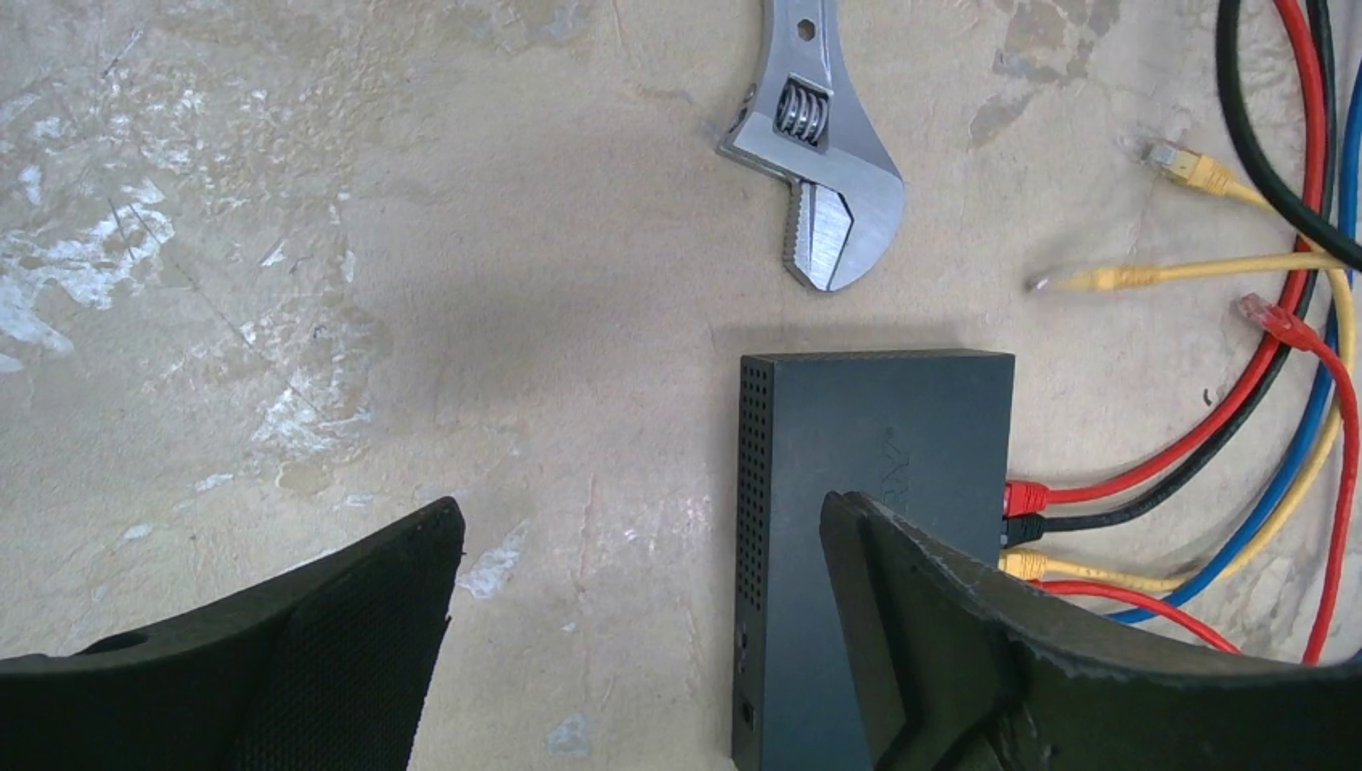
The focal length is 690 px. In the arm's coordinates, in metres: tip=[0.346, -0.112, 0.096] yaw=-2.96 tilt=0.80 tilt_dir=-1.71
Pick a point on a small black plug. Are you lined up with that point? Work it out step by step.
Small black plug: at (1022, 521)
Where the gripper would land if lowered straight down: (584, 440)
Gap right in the image: about 0.177 m
Gap up in the image: about -0.040 m
Image right, in the arm's axes = (cos(yaw), sin(yaw)) = (cos(-2.96), sin(-2.96)) = (-0.984, -0.181)
Image up, in the arm's axes = (-sin(yaw), cos(yaw)) = (0.181, -0.984)
Move = gap right * image right + gap up * image up = 0.177 * (-0.984, -0.181) + (-0.040) * (0.181, -0.984) = (-0.181, 0.007) m
New position = tip + move = (0.346, -0.112) + (-0.181, 0.007) = (0.165, -0.105) m
Length of the move = sqrt((-0.181)^2 + 0.007^2) = 0.181 m
Lined up (within 0.02 m)? 0.181 >= 0.02, so no
